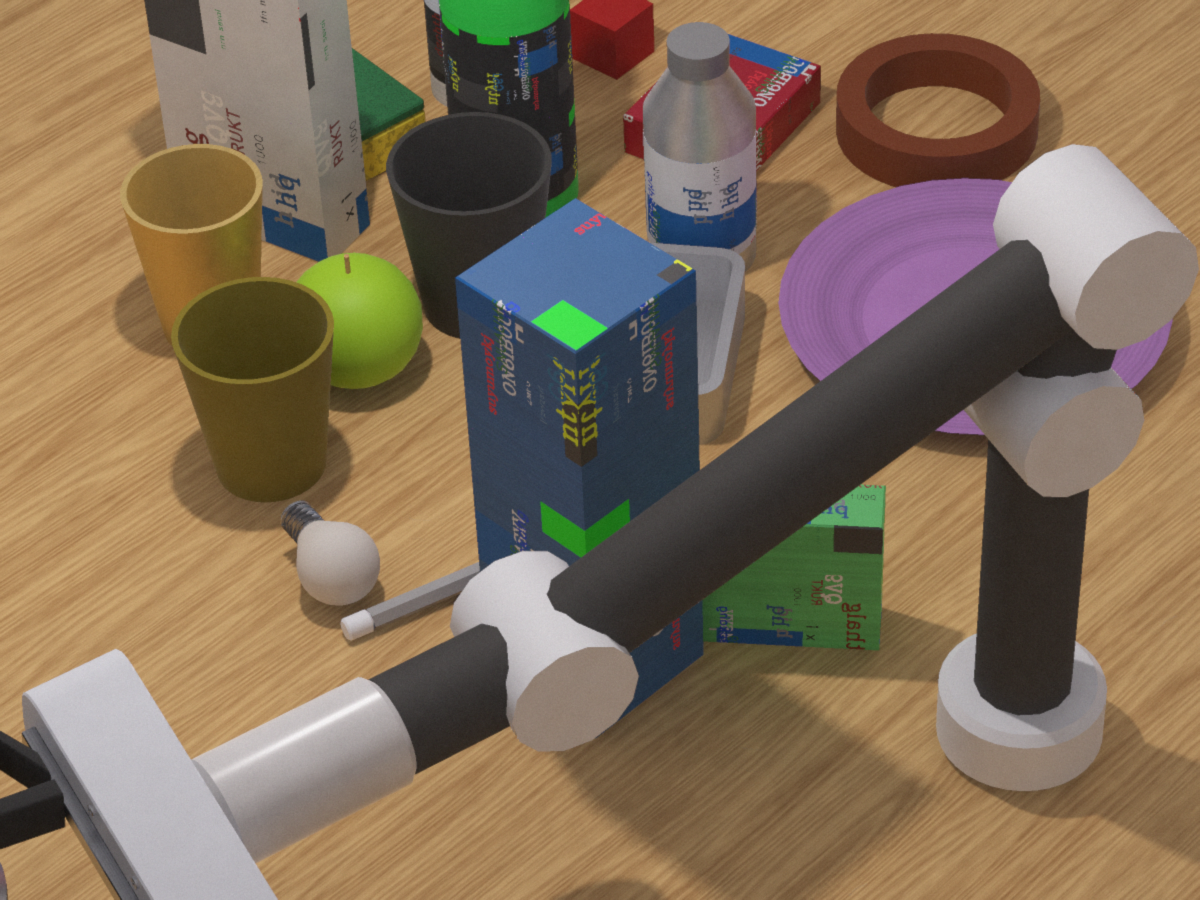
Input: Could you work out the distance between the bulb near (x=331, y=555) and the spot at pixel (x=461, y=408)? Answer in a sentence.
Output: The estimated distance from the spot at pixel (x=461, y=408) to the bulb near (x=331, y=555) is 0.15 metres.
Input: distance from camera to the bulb near (x=331, y=555)? Answer in a sentence.
Output: The bulb near (x=331, y=555) appears at a camera distance of 1.50 metres.
Input: I'd like the distance from the camera to the cup near (x=262, y=415). Answer in a sentence.
Output: Measured from the camera, the cup near (x=262, y=415) is 1.52 metres away.
